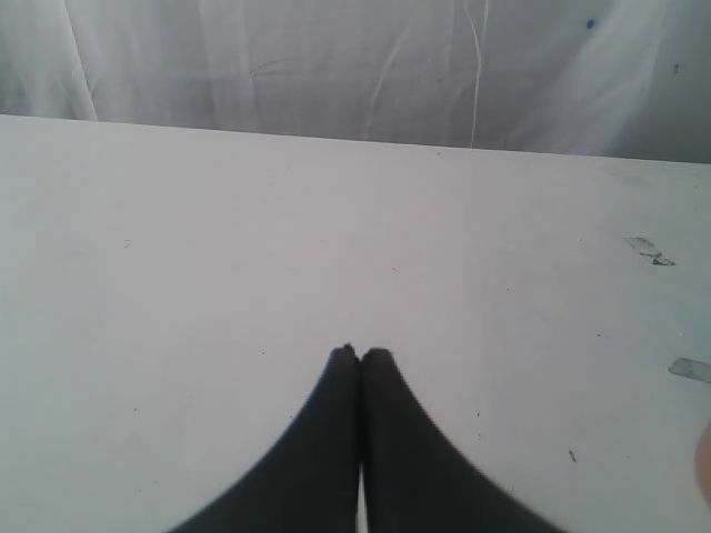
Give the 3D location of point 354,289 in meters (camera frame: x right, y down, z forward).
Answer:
(0.001, 0.038, 0.436)

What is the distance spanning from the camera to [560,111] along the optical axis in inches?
30.52

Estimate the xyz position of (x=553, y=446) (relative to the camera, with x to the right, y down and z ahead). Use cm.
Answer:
(11.3, 11.6, 31.2)

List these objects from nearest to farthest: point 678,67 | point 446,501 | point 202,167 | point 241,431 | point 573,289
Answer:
point 446,501
point 241,431
point 573,289
point 202,167
point 678,67

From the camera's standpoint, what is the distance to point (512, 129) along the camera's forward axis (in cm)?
79.5

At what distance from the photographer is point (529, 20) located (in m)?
0.714

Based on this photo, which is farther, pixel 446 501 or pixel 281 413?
pixel 281 413

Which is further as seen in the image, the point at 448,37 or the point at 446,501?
the point at 448,37

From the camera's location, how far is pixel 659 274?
18.60 inches

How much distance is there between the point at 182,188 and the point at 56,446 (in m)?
0.327

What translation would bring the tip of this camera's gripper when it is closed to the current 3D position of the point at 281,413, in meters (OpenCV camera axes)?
(-0.044, 0.070, 0.207)

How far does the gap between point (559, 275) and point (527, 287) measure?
0.037m

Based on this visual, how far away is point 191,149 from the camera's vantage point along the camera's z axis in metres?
0.676

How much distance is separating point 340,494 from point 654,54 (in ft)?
2.660

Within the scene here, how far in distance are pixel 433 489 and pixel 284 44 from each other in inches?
29.05

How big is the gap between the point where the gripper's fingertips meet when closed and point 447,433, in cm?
21.8

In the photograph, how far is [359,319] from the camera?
0.403 meters

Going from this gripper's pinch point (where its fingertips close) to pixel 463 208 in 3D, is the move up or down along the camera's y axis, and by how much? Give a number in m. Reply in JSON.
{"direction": "up", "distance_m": 0.067}

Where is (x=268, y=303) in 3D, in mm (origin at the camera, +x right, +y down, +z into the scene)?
(-65, 47, 416)

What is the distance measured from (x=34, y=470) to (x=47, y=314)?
0.137 meters

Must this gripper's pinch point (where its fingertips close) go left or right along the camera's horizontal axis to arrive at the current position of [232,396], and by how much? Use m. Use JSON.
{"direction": "left", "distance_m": 0.076}

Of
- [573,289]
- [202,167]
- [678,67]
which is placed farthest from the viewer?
[678,67]

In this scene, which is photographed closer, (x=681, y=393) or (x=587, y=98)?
(x=681, y=393)

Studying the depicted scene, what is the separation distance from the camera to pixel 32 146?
0.667 meters

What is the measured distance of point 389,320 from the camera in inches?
15.87

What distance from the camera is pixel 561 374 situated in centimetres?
36.3

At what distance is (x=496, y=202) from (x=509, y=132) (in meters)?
0.259
